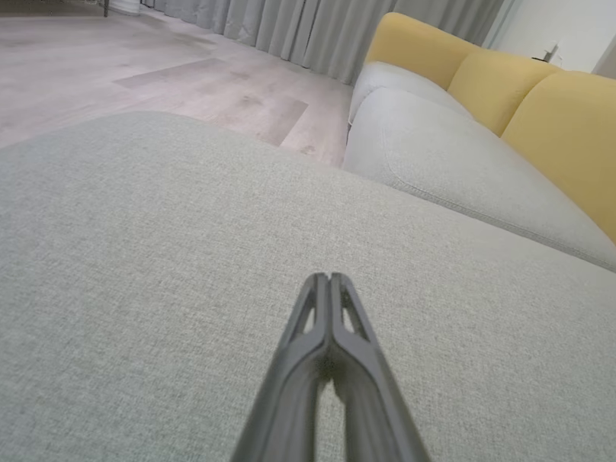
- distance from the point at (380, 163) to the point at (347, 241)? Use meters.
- 0.465 m.
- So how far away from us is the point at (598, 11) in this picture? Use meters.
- 1.720 m.
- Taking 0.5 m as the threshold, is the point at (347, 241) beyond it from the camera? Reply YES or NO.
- NO.
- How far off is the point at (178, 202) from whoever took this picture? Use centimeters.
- 28.6 cm.
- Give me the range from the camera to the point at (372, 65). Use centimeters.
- 248.8 cm.
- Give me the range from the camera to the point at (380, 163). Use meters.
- 0.732 m.
